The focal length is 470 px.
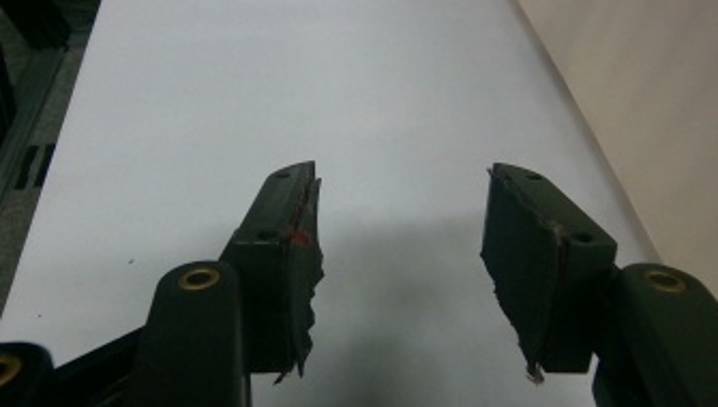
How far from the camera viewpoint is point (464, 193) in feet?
0.521

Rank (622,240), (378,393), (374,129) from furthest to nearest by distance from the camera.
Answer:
1. (374,129)
2. (622,240)
3. (378,393)

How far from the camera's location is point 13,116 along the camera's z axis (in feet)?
3.572

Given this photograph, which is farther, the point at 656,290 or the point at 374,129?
the point at 374,129

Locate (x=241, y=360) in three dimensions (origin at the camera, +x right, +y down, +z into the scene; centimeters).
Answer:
(-1.4, 1.9, 5.7)

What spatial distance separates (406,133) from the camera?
173mm

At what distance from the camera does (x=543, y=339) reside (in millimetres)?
78

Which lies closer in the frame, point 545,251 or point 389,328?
point 545,251

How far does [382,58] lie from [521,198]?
0.128m

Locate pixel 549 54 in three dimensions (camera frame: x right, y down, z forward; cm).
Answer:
(8.0, -6.3, 19.2)

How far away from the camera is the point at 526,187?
0.088m

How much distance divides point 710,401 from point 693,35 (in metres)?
0.098

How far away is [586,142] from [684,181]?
4.8 cm

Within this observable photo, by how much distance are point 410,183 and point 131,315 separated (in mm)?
96

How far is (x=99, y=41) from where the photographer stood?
0.204 metres

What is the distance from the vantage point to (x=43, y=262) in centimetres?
14.6

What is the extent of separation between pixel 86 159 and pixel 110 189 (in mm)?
18

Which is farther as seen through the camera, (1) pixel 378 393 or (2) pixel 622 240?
(2) pixel 622 240

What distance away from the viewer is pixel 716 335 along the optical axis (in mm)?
58

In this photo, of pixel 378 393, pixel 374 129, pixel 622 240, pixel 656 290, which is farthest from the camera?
pixel 374 129

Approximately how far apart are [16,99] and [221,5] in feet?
4.002

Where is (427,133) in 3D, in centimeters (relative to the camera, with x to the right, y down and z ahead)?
(2.6, -2.6, 17.3)

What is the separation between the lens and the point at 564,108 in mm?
179
